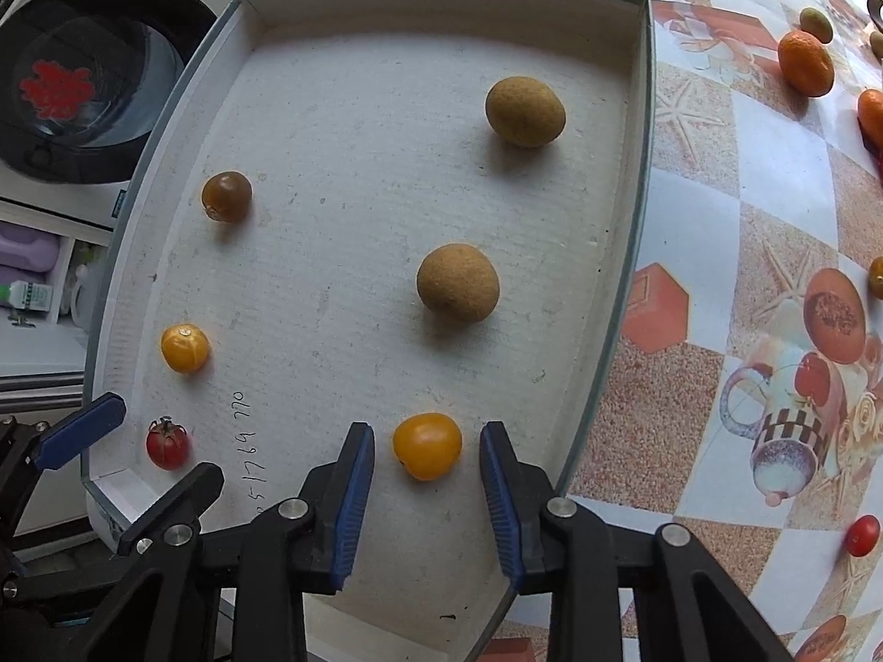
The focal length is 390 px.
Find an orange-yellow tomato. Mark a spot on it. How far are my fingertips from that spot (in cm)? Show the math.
Where the fingertips would meet: at (428, 444), depth: about 12.9 cm
Orange-yellow tomato: at (427, 446), depth: about 11.6 cm
Forward = object depth - fingertip depth = 11.6 - 12.9 = -1.3 cm
Right of the fingertips: about 0.0 cm
Down from the fingertips: about -0.3 cm
Straight-line distance = sqrt(forward^2 + right^2 + down^2) = sqrt((-1.3)^2 + 0.0^2 + (-0.3)^2) = 1.3 cm
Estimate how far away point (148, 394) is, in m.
0.17
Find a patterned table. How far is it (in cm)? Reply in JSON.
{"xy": [689, 296], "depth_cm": 11.8}
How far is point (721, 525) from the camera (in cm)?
10.9
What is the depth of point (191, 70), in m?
0.14
